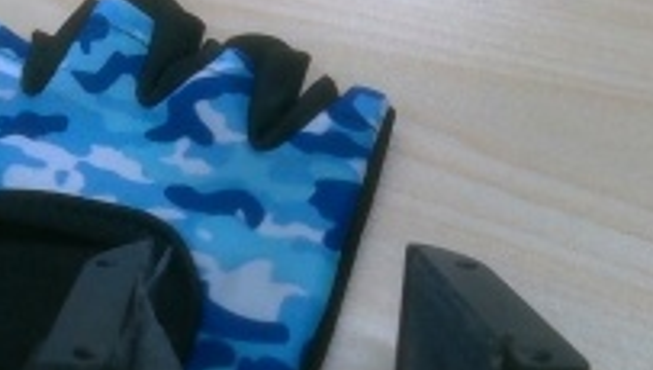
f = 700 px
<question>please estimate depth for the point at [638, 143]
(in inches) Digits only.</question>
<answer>6</answer>
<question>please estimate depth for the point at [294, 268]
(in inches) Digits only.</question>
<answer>5</answer>
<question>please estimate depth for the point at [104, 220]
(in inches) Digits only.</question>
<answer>5</answer>
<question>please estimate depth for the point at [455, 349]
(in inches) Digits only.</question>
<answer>3</answer>
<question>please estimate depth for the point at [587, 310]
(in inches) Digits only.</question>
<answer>5</answer>
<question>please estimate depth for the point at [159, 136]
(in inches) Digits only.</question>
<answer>5</answer>
